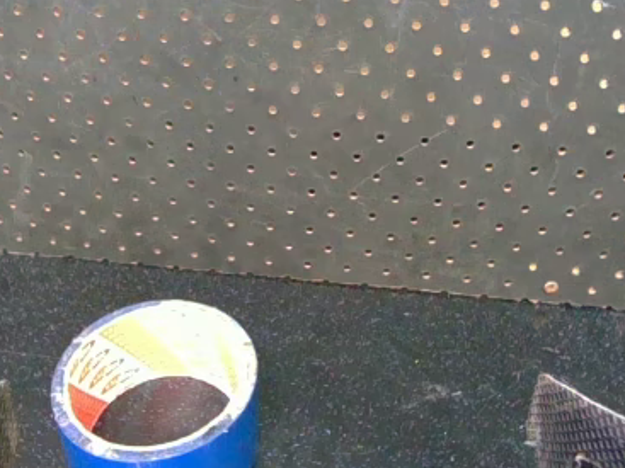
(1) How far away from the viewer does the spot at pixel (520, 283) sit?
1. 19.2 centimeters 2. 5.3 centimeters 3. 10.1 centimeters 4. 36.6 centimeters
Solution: 4.
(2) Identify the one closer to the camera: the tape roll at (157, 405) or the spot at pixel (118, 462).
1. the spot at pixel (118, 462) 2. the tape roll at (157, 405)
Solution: 1.
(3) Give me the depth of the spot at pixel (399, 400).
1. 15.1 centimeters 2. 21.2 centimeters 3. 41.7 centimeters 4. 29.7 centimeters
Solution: 4.
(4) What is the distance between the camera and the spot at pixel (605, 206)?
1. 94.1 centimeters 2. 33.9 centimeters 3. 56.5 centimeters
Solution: 2.
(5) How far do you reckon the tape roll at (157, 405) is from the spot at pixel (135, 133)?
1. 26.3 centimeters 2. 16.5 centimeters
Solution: 2.
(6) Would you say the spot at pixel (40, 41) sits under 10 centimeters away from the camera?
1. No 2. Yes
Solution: 1.
